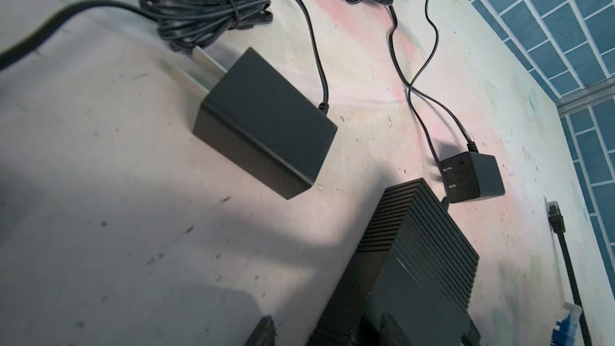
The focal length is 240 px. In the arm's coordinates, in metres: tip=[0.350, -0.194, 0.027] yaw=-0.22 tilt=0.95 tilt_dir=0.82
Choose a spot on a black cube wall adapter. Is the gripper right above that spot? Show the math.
Black cube wall adapter: pixel (258, 121)
Spot straight below the gripper: (299, 319)
Gap right in the image ≈ -0.034 m
Gap up in the image ≈ 0.068 m
Image right, in the arm's axes = (cos(yaw), sin(yaw)) = (cos(-0.22), sin(-0.22)) = (0.976, -0.218)
Image up, in the arm's axes = (-sin(yaw), cos(yaw)) = (0.218, 0.976)
Move = gap right × image right + gap up × image up = -0.034 × (0.976, -0.218) + 0.068 × (0.218, 0.976) = (-0.018, 0.074) m
New position = tip + move = (0.350, -0.194) + (-0.018, 0.074) = (0.332, -0.120) m
Distance to move = √((-0.018)² + 0.074²) = 0.076 m
Lined up (within 0.02 m)? 0.076 ≥ 0.02, so no
